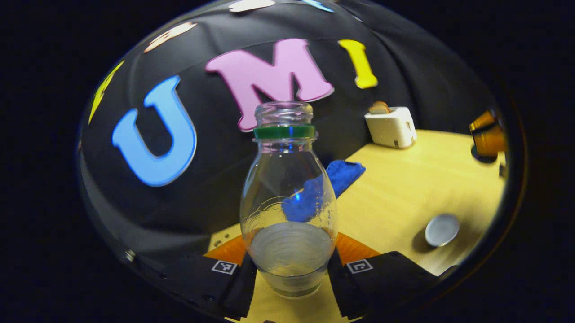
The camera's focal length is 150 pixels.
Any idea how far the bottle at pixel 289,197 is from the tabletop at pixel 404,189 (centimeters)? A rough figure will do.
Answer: 37 centimetres
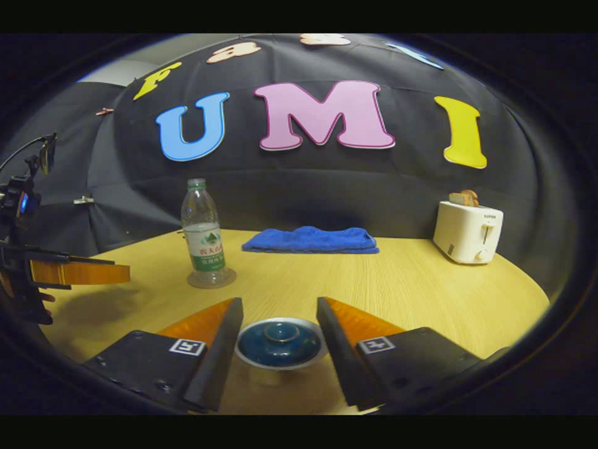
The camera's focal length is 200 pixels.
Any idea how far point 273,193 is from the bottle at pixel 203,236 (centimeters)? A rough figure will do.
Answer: 34 centimetres
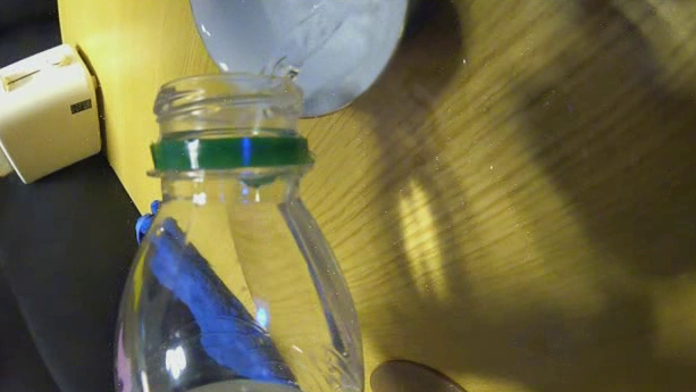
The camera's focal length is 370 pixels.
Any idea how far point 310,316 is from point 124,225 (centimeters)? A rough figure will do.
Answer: 50 centimetres
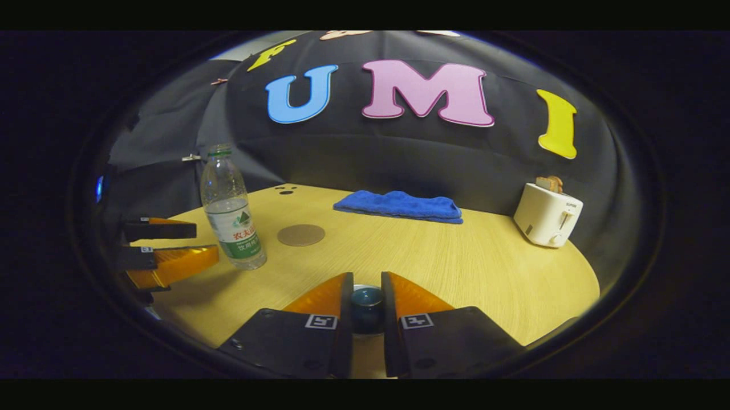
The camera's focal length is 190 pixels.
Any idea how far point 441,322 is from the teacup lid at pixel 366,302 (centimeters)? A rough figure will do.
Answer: 5 centimetres
